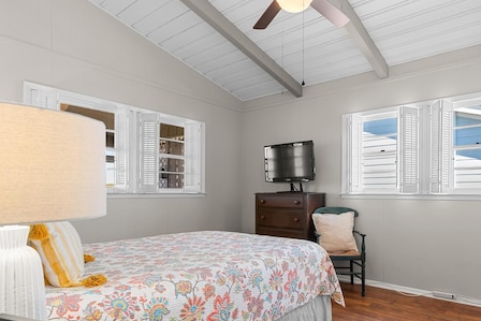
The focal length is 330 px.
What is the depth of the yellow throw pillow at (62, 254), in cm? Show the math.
Endpoints: (31, 226), (106, 282)
Real span ≈ 41.4 cm
Span in pixels = sqrt((106 - 31)^2 + (282 - 226)^2) = 94 px
Depth = focal length * real span / span in pixels = 330 * 41.4 / 94 = 145.3 cm
